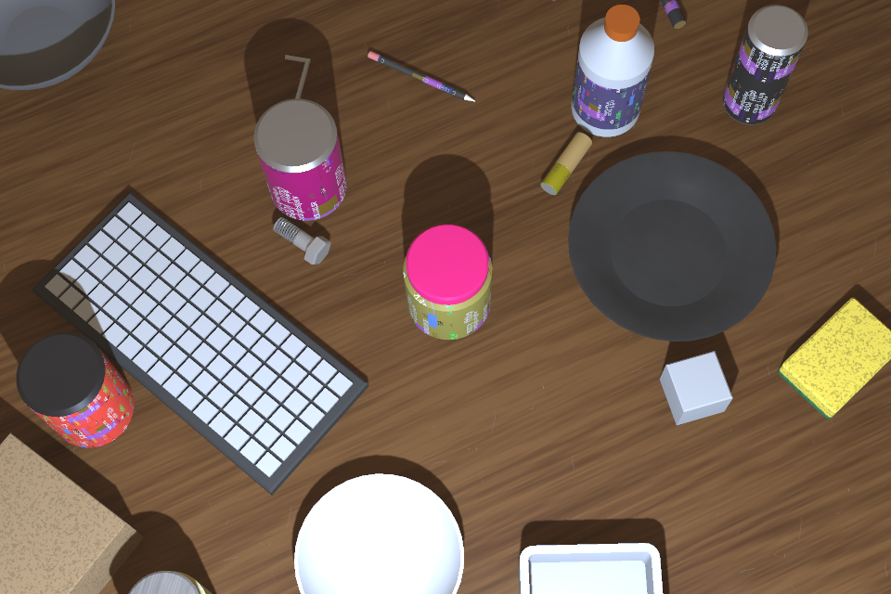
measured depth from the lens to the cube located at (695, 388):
114 centimeters
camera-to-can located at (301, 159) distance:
116 centimeters
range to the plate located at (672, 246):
123 centimeters
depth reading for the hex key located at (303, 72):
131 centimeters
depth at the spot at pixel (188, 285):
122 centimeters
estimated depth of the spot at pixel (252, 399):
117 centimeters
